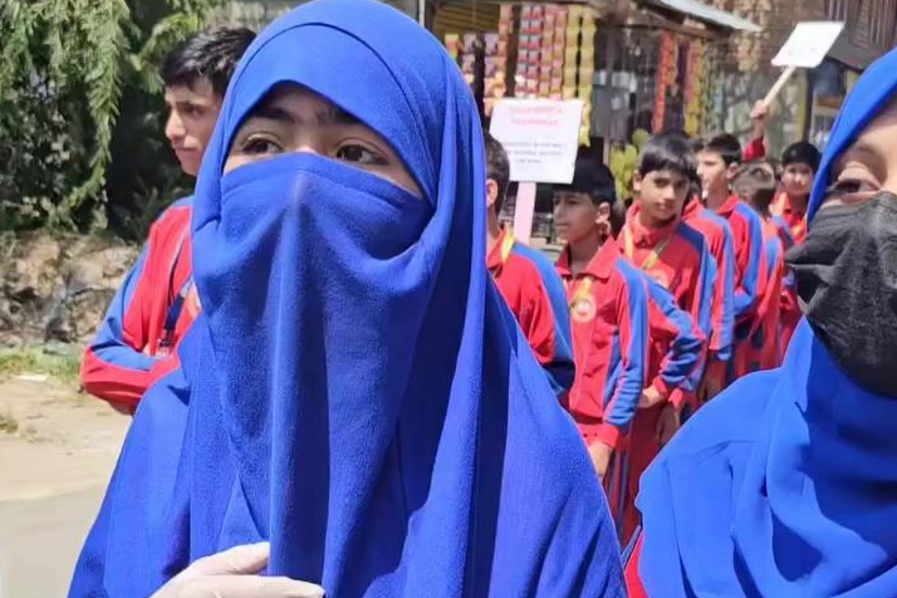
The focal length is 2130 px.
Straight-line distance, the student marching in line located at (347,426) to the boy in red uniform located at (168,241)?
Answer: about 1.39 meters
Say the depth of the boy in red uniform located at (168,241).
Answer: about 2.65 meters
